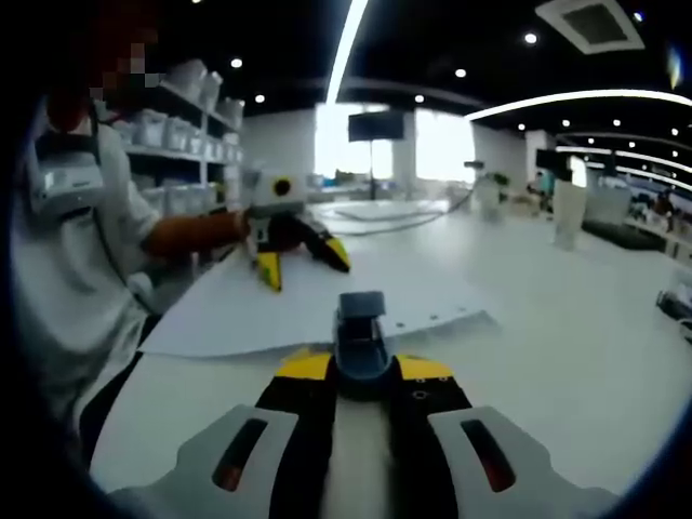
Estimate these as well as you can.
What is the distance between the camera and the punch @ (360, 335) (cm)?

12

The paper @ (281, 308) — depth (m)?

0.19

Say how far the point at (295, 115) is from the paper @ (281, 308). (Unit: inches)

189

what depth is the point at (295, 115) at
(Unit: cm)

389

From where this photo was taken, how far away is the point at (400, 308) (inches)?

7

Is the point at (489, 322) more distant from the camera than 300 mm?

Nope

